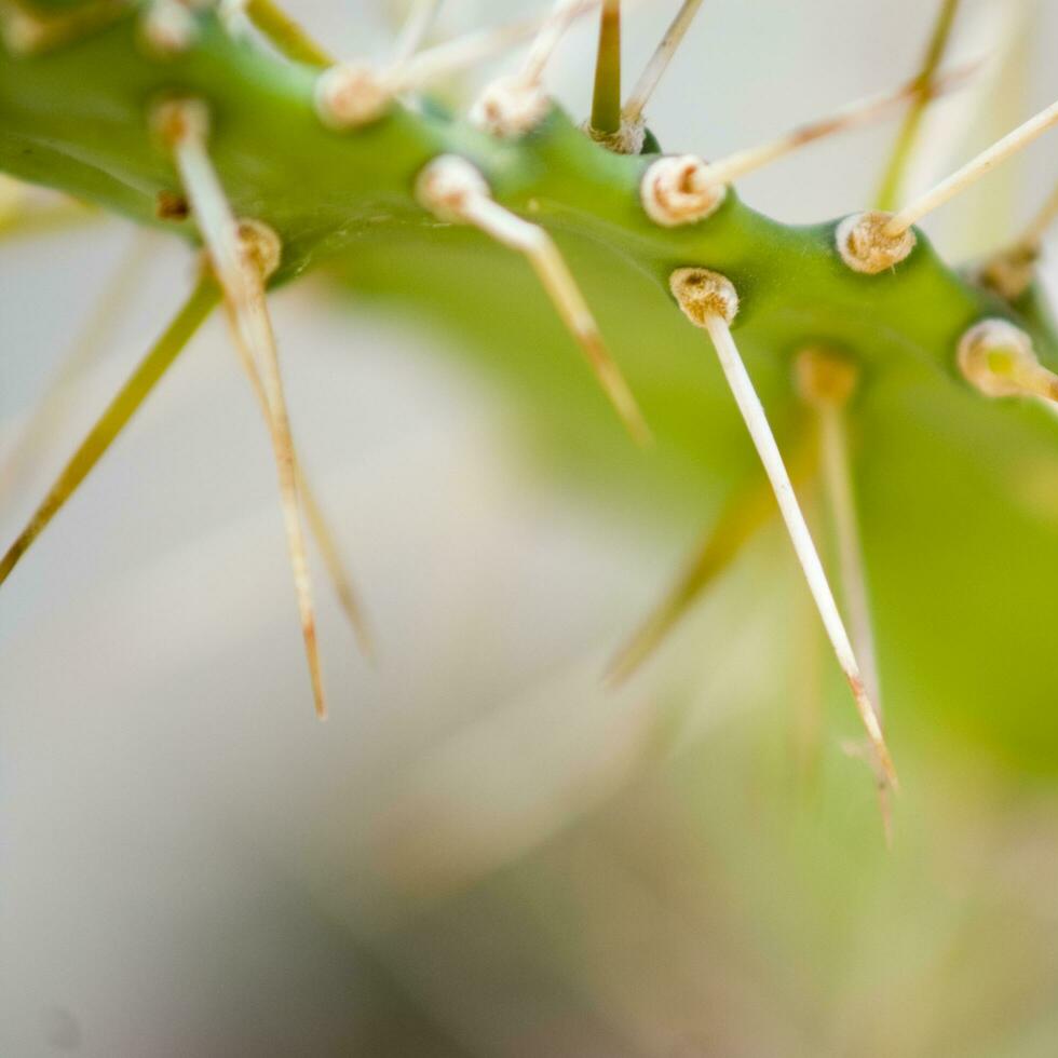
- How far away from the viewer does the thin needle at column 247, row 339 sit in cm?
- Its depth is about 7 cm.
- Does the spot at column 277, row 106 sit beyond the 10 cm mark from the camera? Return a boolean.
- False
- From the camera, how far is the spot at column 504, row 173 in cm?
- About 7 cm from the camera.
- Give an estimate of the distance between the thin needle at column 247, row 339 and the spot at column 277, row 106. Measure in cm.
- 1 cm or so.
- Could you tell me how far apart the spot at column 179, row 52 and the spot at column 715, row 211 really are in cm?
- Roughly 2 cm.
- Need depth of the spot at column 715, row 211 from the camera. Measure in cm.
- Looks like 8 cm.
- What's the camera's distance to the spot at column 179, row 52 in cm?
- The depth is 7 cm.
